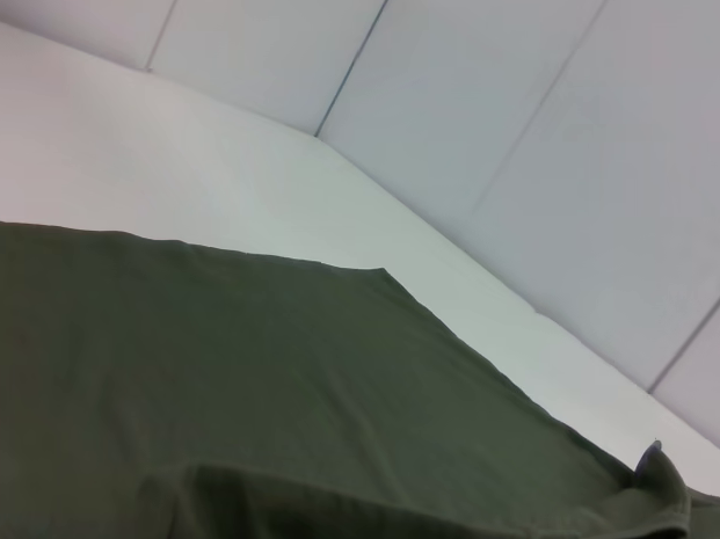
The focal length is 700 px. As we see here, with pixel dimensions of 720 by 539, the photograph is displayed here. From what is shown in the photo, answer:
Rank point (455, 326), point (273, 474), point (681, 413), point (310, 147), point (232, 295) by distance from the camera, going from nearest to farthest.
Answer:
point (273, 474)
point (232, 295)
point (455, 326)
point (681, 413)
point (310, 147)

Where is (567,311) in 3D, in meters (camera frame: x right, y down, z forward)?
(0.307, 0.062, 1.053)

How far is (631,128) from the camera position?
102.2cm

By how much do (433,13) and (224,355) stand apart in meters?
0.975

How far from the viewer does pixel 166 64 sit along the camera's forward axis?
3.637 feet

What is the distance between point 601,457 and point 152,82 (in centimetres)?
81.1

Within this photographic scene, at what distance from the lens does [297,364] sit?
49.0 cm

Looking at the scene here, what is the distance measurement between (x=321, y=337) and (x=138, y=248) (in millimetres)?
154

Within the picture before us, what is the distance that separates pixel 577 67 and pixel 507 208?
0.764 feet

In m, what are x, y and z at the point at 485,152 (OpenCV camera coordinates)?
(0.206, -0.193, 1.172)

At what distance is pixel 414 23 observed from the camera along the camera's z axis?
50.32 inches

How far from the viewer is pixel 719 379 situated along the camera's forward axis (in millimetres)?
915

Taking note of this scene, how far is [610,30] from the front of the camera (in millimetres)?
1056

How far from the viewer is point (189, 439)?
0.358 metres

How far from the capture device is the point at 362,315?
0.641 m

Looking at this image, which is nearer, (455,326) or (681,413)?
(455,326)

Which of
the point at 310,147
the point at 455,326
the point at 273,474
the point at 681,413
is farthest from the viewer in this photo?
the point at 310,147

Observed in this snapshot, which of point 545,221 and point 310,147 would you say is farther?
point 310,147

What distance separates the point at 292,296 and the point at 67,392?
0.272m

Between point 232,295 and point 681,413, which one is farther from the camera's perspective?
point 681,413

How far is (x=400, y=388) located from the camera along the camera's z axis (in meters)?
0.544

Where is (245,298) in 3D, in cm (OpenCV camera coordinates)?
(-8.9, 2.2, 54.3)

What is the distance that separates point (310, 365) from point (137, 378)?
146 millimetres
